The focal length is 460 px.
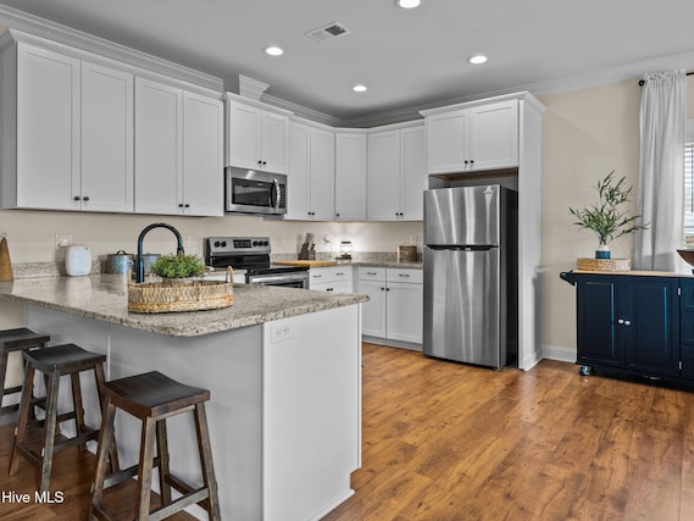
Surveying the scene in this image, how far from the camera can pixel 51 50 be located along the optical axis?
2.94 m

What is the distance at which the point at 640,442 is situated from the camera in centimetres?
265

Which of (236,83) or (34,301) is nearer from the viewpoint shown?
(34,301)

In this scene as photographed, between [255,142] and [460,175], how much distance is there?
2113 millimetres

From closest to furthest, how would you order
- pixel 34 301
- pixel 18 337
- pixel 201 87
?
pixel 34 301 → pixel 18 337 → pixel 201 87

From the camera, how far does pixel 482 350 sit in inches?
165

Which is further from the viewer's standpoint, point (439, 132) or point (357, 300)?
point (439, 132)

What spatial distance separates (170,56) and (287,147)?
1323 millimetres

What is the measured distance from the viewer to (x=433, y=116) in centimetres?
458

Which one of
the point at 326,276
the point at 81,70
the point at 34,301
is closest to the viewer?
the point at 34,301

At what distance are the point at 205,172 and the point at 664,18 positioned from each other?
3.57 meters

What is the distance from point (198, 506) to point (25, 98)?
2.62 m

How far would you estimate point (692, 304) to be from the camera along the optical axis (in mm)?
3489

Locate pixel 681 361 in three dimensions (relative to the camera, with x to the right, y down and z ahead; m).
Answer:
(2.57, 0.78, 3.55)

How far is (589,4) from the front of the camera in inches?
117

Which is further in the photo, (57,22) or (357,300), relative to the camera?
(57,22)

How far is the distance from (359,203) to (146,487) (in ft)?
13.5

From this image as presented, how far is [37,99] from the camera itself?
113 inches

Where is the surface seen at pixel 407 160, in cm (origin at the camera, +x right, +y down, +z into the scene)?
(66, -109, 501)

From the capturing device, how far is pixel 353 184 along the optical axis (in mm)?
5321

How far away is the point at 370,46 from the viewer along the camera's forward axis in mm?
3619

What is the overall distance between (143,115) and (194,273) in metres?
2.20

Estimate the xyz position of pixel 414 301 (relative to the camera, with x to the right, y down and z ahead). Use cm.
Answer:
(69, 43, 474)
